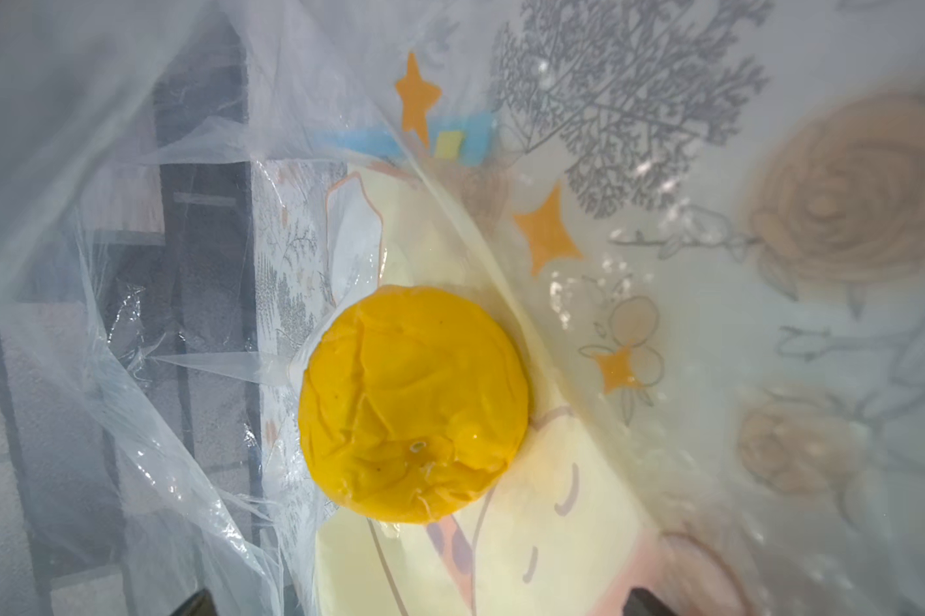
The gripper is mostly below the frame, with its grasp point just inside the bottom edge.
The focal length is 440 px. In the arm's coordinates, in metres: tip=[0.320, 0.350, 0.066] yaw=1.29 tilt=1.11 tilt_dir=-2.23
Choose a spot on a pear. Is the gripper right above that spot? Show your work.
Pear: pixel (415, 404)
Where the gripper would land: (591, 552)
Offset right in the picture ≈ -0.024 m
Offset up in the picture ≈ 0.038 m
Picture right, in the arm's axes = (cos(yaw), sin(yaw)) = (cos(1.29), sin(1.29)) = (0.277, 0.961)
Picture up, in the arm's axes = (-sin(yaw), cos(yaw)) = (-0.961, 0.277)
Move = offset right × picture right + offset up × picture up = -0.024 × (0.277, 0.961) + 0.038 × (-0.961, 0.277) = (-0.043, -0.013) m
Target = tip + move = (0.320, 0.350) + (-0.043, -0.013) = (0.277, 0.337) m
Distance to move = √((-0.043)² + (-0.013)²) = 0.045 m
Lined up (within 0.02 m)? 0.045 ≥ 0.02, so no
